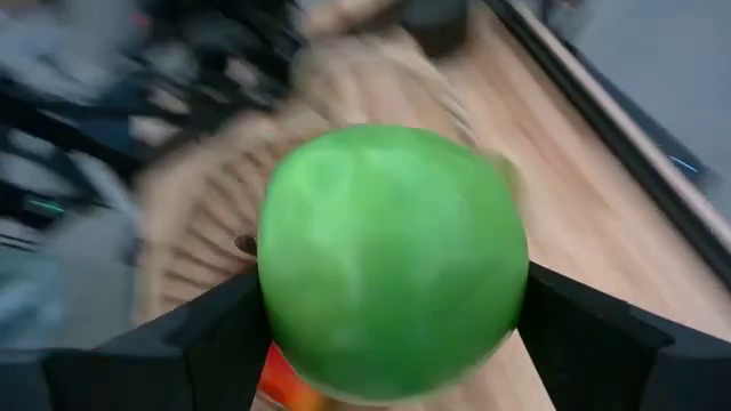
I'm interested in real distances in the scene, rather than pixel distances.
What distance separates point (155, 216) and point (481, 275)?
726mm

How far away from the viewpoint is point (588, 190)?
1.417 feet

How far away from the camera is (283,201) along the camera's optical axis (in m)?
0.087

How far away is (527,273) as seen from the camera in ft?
0.299

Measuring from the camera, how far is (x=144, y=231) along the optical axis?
0.676 metres

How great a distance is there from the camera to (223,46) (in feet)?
1.452

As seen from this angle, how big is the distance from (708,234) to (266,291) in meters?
0.466

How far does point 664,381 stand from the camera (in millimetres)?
57

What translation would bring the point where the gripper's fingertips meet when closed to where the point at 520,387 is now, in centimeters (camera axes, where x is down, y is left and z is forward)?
(17.0, -15.4, 27.4)

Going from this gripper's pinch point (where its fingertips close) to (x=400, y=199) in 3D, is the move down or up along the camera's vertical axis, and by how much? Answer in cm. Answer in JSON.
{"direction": "up", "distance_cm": 2.0}

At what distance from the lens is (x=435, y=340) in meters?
0.081

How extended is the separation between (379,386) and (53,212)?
0.956 meters

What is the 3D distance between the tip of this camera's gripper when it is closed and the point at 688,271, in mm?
414

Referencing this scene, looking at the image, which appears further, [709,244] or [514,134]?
[514,134]

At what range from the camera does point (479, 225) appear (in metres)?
0.083

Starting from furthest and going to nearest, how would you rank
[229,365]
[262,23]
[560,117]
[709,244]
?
[262,23] → [560,117] → [709,244] → [229,365]

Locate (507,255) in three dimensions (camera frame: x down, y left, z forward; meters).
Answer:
(0.011, -0.034, 0.086)

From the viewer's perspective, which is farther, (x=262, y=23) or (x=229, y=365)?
(x=262, y=23)

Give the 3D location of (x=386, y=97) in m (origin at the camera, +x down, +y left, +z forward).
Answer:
(-0.176, -0.038, 0.591)

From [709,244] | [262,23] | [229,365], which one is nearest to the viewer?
[229,365]

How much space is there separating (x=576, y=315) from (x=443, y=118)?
0.494 meters

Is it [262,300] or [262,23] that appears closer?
[262,300]

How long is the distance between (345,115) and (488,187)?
541mm

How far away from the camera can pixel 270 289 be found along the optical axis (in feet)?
0.281

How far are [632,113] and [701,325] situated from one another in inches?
9.92

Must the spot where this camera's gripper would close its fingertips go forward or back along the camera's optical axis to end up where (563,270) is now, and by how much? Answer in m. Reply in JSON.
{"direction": "forward", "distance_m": 0.301}

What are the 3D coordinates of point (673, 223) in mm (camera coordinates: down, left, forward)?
(17, -331, 390)
